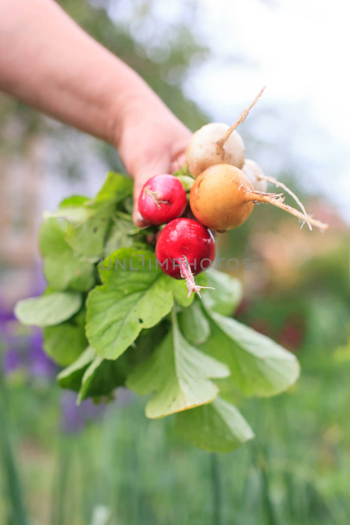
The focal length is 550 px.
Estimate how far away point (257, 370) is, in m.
0.369
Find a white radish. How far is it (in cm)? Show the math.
Pixel: (217, 144)
Opposite edges: (188, 168), (264, 88)
Size in the image = √((264 − 188)² + (168 − 88)²) = 110 px
Real size ≈ 6.3 cm
Depth = focal length × real size ÷ size in the image = 550 × 6.3 ÷ 110 = 31.5 cm
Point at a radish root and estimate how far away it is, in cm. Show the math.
Pixel: (286, 207)
Opposite edges: (247, 190), (327, 227)
Size in the image = √((327 − 247)² + (227 − 190)²) = 88 px
Real size ≈ 4.4 cm
Depth = focal length × real size ÷ size in the image = 550 × 4.4 ÷ 88 = 27.5 cm
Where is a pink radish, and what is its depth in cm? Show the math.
Pixel: (162, 199)
Opposite edges: (147, 221), (176, 178)
Size in the image = √((176 − 147)² + (221 − 178)²) = 52 px
Real size ≈ 2.8 cm
Depth = focal length × real size ÷ size in the image = 550 × 2.8 ÷ 52 = 29.6 cm
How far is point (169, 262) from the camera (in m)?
0.294
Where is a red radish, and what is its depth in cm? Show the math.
Pixel: (186, 250)
Opposite edges: (181, 218), (189, 296)
Size in the image = √((189 − 181)² + (296 − 218)²) = 78 px
Real size ≈ 4.1 cm
Depth = focal length × real size ÷ size in the image = 550 × 4.1 ÷ 78 = 28.9 cm
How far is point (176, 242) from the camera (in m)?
0.286
